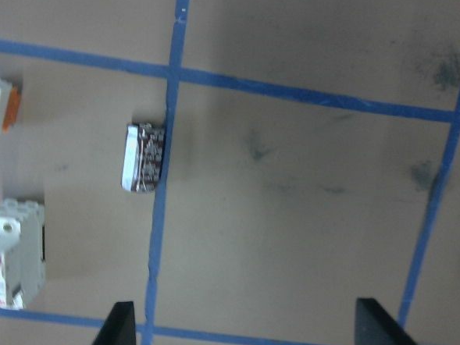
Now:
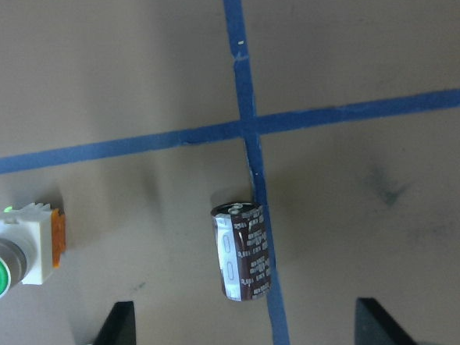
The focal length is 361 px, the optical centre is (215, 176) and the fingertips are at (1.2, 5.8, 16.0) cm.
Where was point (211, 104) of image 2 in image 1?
[150, 47]
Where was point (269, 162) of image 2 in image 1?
[180, 103]
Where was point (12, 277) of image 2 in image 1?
out of view
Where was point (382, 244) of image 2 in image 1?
[244, 187]
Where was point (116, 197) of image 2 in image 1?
[63, 94]
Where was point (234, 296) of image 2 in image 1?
[126, 187]
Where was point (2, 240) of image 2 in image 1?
out of view
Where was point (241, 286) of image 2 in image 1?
[133, 180]
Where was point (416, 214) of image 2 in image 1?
[272, 172]
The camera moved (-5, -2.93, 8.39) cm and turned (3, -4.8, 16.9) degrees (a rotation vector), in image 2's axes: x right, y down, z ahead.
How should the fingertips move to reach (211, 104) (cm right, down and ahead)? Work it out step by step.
In image 1: (150, 47)
Lens distortion: small
Corrected for the turn = (150, 47) rotated by (-3, 4.8, -16.9) degrees = (150, 89)
Disparity in x = 150 - 211 = -61 px
Pixels from centre = 150 - 215 = -65 px
Depth = (focal length · move right - pixels from centre · move ahead) / disparity = (361 · (-5) - (-65) · 8.39) / (-61) = (-1805 - (-545.35)) / (-61) = -1259.65 / (-61) = 20.7 cm
Right of the camera = (x - centre x) · depth / focal length = (211 - 215) · 20.7 / 361 = -0.2 cm
Down from the camera = (y - centre y) · depth / focal length = (104 - 176) · 20.7 / 361 = -4.1 cm
From the fingertips = (right, down, depth) - fingertips = (-0.2, -4.1, 20.7) - (1.2, 5.8, 16.0) = (-1.4, -9.9, 4.7) cm
Between the fingers? no
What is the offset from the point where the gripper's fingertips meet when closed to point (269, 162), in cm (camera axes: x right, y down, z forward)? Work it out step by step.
In image 1: (180, 103)
Lens distortion: small
Corrected for the turn = (180, 103) rotated by (-3, 4.8, -16.9) degrees = (193, 131)
Disparity in x = 193 - 269 = -76 px
Pixels from centre = 193 - 215 = -22 px
Depth = (focal length · move right - pixels from centre · move ahead) / disparity = (361 · (-5) - (-22) · 8.39) / (-76) = (-1805 - (-184.58)) / (-76) = -1620.42 / (-76) = 21.3 cm
Right of the camera = (x - centre x) · depth / focal length = (269 - 215) · 21.3 / 361 = 3.2 cm
Down from the camera = (y - centre y) · depth / focal length = (162 - 176) · 21.3 / 361 = -0.8 cm
From the fingertips = (right, down, depth) - fingertips = (3.2, -0.8, 21.3) - (1.2, 5.8, 16.0) = (2.0, -6.6, 5.3) cm
Between the fingers? no
